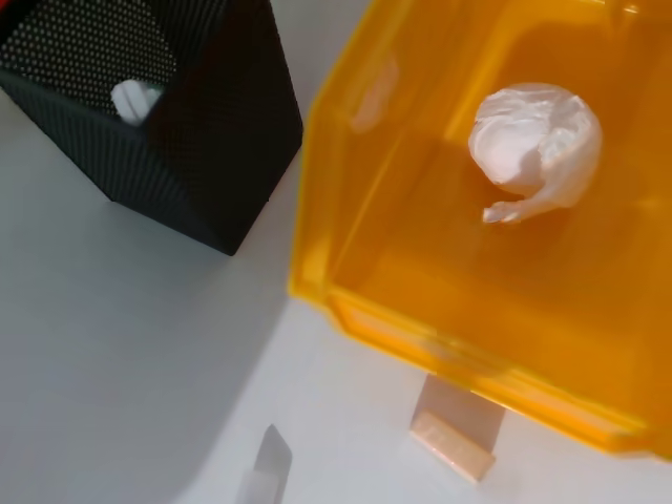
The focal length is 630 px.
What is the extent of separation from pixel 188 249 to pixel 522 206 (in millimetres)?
149

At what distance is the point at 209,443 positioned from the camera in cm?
26.0

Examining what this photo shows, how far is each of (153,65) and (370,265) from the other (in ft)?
0.44

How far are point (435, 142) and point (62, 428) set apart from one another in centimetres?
20.4

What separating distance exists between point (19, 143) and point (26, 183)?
0.03m

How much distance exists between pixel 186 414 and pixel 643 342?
0.616 ft

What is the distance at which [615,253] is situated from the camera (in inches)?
10.68

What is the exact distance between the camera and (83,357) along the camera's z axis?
27.9 centimetres

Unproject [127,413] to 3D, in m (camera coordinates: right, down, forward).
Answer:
(-0.090, 0.067, 0.268)

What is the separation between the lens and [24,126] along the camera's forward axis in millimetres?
328

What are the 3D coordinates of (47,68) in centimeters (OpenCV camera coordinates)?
(-11.0, -6.9, 23.8)

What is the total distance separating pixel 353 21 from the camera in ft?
1.10

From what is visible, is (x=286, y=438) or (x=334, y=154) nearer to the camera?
(x=334, y=154)

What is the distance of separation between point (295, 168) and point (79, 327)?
121 millimetres

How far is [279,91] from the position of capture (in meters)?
0.26

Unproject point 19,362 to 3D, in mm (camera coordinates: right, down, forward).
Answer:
(-141, 48, 280)

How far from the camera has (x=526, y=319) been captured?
26.4 cm

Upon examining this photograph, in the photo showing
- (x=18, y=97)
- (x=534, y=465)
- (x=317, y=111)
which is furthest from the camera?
(x=534, y=465)

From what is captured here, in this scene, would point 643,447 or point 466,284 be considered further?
point 466,284

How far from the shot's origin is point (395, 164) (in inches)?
9.59

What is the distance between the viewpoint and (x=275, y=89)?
258mm

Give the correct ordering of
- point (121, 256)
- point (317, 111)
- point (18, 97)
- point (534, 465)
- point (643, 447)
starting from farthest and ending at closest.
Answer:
1. point (121, 256)
2. point (534, 465)
3. point (18, 97)
4. point (643, 447)
5. point (317, 111)
